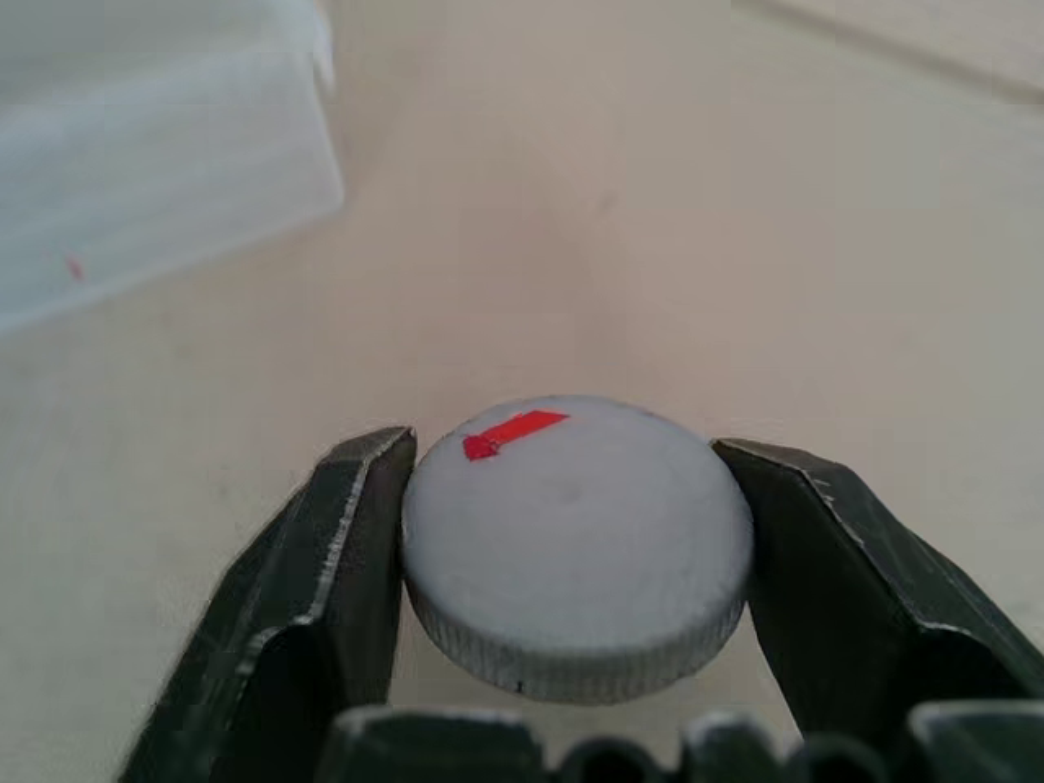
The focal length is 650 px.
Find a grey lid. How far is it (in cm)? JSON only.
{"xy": [578, 547], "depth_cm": 7.8}
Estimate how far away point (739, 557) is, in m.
0.077
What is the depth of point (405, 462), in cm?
9.3
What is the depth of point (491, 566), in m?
0.076
